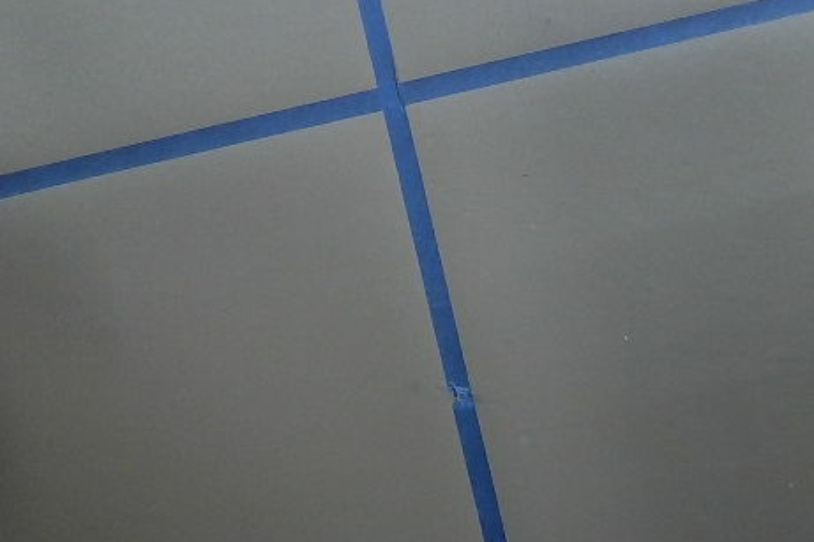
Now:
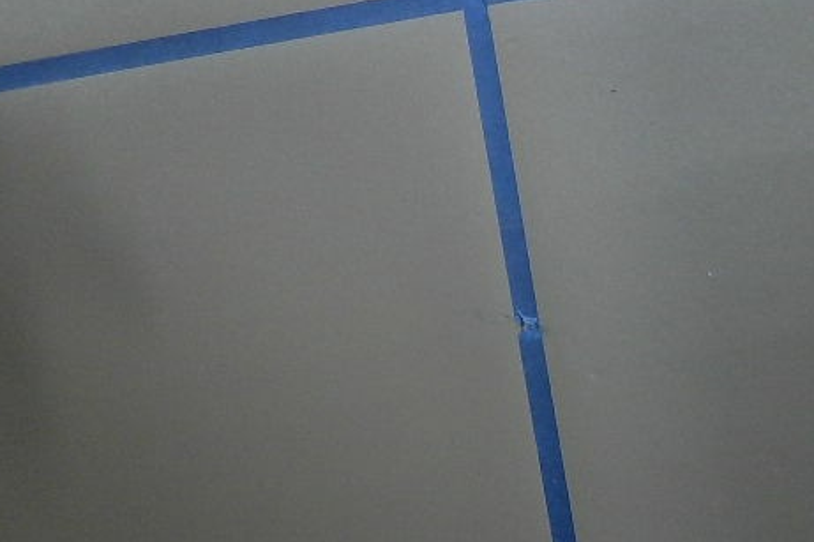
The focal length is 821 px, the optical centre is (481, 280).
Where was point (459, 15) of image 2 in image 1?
[380, 115]
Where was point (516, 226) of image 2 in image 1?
[444, 304]
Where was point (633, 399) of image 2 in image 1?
[563, 459]
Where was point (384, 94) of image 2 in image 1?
[315, 190]
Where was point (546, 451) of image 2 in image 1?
[485, 512]
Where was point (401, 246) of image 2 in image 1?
[339, 328]
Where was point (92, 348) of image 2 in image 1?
[56, 440]
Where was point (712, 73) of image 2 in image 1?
[614, 154]
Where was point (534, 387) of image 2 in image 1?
[470, 453]
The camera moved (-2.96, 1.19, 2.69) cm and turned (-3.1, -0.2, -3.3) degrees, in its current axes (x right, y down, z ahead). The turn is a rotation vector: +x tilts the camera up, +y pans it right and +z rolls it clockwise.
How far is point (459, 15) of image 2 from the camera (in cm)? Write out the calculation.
Same point in image 1: (380, 115)
Lens distortion: small
Corrected for the turn = (380, 115) rotated by (3.1, 0.2, 3.3) degrees = (393, 63)
Parallax in x = 393 - 459 = -66 px
Pixels from centre = 393 - 481 = -88 px
Depth = (focal length * move right - pixels from centre * move ahead) / parallax = (821 * (-2.96) - (-88) * 2.69) / (-66) = (-2430.16 - (-236.72)) / (-66) = -2193.44 / (-66) = 33.2 cm
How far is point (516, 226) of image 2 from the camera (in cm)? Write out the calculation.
Same point in image 1: (444, 304)
Lens distortion: small
Corrected for the turn = (444, 304) rotated by (3.1, 0.2, 3.3) degrees = (447, 258)
Parallax in x = 447 - 516 = -69 px
Pixels from centre = 447 - 481 = -34 px
Depth = (focal length * move right - pixels from centre * move ahead) / parallax = (821 * (-2.96) - (-34) * 2.69) / (-69) = (-2430.16 - (-91.46)) / (-69) = -2338.7 / (-69) = 33.9 cm
